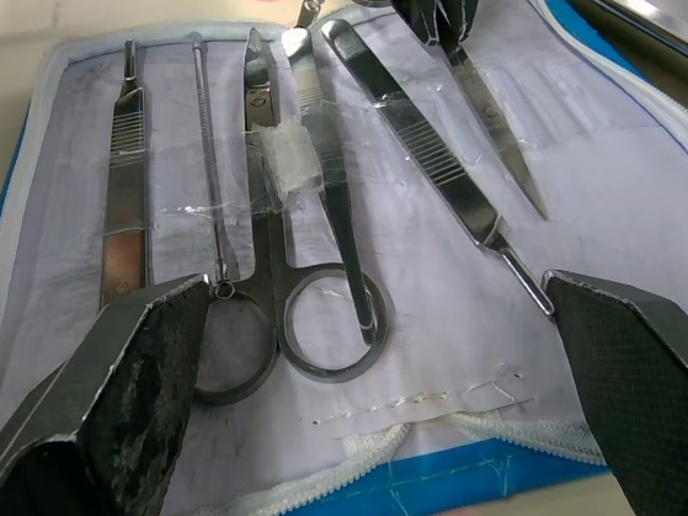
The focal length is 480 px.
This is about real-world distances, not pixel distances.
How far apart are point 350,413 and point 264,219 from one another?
0.05 m

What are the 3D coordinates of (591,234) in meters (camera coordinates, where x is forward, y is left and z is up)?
(0.110, -0.056, 0.005)

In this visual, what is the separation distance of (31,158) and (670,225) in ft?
0.52

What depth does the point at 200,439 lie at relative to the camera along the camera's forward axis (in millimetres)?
86

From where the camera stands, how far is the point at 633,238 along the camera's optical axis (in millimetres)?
108

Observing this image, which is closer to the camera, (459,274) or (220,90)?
(459,274)

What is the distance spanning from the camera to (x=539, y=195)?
11.8cm

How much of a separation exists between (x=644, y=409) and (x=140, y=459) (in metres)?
0.07

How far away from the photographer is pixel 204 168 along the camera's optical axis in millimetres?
125

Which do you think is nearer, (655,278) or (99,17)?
(655,278)

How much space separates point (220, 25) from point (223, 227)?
3.70 inches

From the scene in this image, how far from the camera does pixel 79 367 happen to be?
6.1 cm

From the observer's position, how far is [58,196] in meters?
0.12

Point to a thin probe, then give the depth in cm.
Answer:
(211, 165), 12.5 cm

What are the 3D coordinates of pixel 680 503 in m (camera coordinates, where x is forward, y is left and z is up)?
(0.061, -0.043, -0.031)

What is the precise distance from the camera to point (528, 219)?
11.4 centimetres

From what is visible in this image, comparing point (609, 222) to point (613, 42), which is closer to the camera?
point (609, 222)

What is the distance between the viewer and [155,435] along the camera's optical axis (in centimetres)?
6.9
